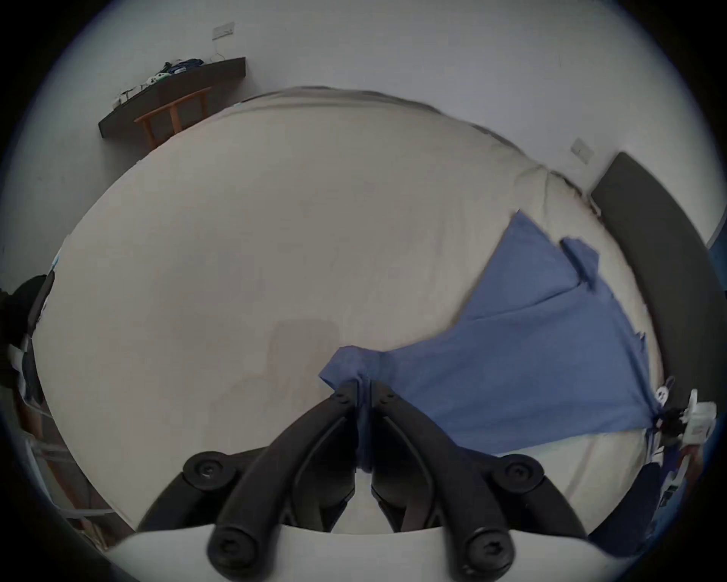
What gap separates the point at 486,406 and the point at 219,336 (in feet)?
0.786

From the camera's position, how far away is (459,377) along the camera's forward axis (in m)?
0.162

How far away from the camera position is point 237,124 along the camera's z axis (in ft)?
1.290

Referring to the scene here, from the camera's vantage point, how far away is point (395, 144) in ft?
1.290

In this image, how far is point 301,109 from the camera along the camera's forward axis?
0.484 meters

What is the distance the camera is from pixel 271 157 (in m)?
0.304

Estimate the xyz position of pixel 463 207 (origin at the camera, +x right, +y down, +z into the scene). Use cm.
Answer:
(15.8, -13.4, 30.2)

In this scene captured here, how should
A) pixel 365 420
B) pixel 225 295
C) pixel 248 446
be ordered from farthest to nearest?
pixel 225 295, pixel 248 446, pixel 365 420

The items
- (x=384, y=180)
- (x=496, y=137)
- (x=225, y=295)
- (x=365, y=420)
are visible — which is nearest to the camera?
(x=365, y=420)

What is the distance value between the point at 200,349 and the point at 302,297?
10.3cm

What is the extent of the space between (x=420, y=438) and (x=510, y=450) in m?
0.151

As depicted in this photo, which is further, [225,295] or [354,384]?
[225,295]

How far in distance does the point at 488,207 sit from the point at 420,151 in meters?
0.199

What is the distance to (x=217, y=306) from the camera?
16.6 cm

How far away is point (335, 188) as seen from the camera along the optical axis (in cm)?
27.2

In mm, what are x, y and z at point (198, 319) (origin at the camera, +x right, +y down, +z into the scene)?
(-148, 25, 156)

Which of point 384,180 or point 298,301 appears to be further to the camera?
point 384,180

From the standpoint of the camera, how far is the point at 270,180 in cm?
26.7

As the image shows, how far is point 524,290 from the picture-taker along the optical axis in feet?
0.743

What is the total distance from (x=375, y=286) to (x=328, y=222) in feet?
0.315

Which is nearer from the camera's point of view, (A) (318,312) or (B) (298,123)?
(A) (318,312)

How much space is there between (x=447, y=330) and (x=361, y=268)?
0.331 ft

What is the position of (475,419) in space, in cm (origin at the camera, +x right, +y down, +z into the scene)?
(9.7, 11.1, 15.0)
